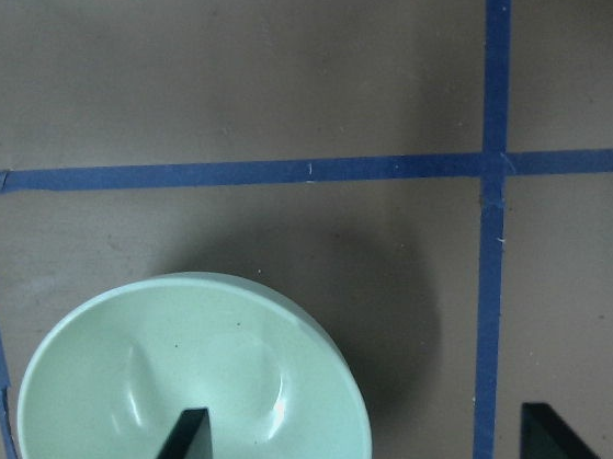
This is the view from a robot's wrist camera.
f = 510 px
Distance of the spot at 597,88 from the lens? No need to be exact. -> ~20 cm
When you look at this photo, can you tell me which of the two, the green bowl @ 192,376 or the spot at 375,65, is positioned farther away from the camera that took it? -> The green bowl @ 192,376
What's the spatial distance between the green bowl @ 192,376 and the spot at 311,56? No need to be exact. -> ~16 cm
camera to the spot at 552,350 distance pls
No need to be exact. -> ~23 cm
What's the 3D distance the spot at 587,95 to the spot at 552,350? No need to be exact. -> ~11 cm
In this picture, how far from the camera is the spot at 311,56? No need to be exact. -> ~21 cm
The spot at 486,287 is how far from the spot at 403,266? No need to be exact. -> ~4 cm
